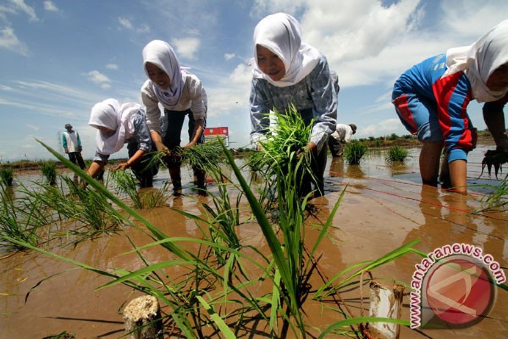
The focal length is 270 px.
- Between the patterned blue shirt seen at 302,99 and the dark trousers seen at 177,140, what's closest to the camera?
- Looking at the patterned blue shirt seen at 302,99 and the dark trousers seen at 177,140, what sits nearer the lens is the patterned blue shirt.
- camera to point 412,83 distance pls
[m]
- Along the camera's viewing axis, point 412,83 is 1.648 m out.
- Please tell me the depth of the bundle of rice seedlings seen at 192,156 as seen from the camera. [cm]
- The bundle of rice seedlings seen at 192,156 is at a depth of 173.0 cm.
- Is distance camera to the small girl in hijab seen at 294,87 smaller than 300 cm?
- Yes.
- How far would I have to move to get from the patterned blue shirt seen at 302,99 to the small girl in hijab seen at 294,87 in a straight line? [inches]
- The Euclidean distance from the patterned blue shirt seen at 302,99 to the small girl in hijab seen at 294,87 measures 3.4 in.
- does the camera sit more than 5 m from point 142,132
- No.
